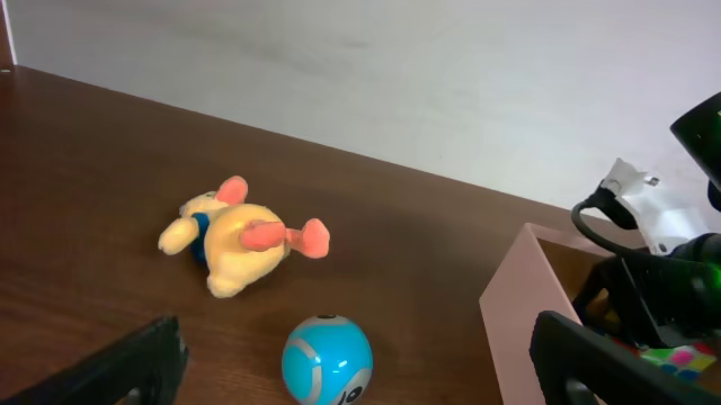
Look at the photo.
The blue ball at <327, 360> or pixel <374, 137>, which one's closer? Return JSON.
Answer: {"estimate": "blue ball at <327, 360>"}
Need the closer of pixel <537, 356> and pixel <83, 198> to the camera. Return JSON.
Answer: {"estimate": "pixel <537, 356>"}
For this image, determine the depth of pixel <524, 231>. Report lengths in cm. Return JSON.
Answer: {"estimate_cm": 32.5}
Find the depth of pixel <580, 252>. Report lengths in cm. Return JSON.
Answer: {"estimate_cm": 33.4}
